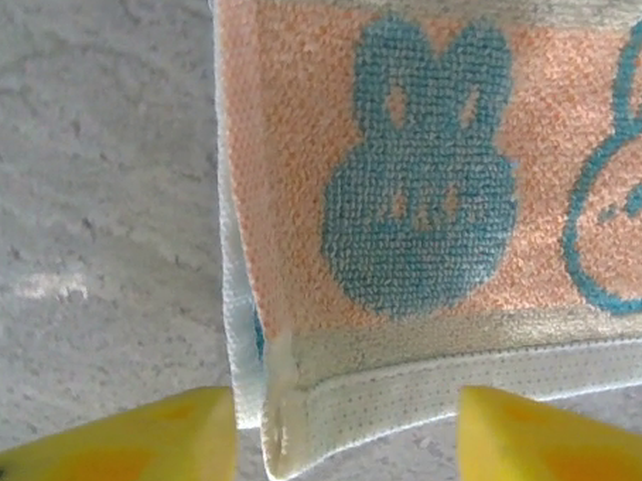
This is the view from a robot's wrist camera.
- between the spot at (429,377) and the spot at (115,194) which is further from camera
- The spot at (429,377).
- How far back from the lens is the spot at (432,122)?
- 10.8 cm.
- How far is the spot at (631,19) located from the spot at (320,396)?
- 10.2 cm.
- How far off is the spot at (371,217) from whoever took this picture?
- 11.1 cm.
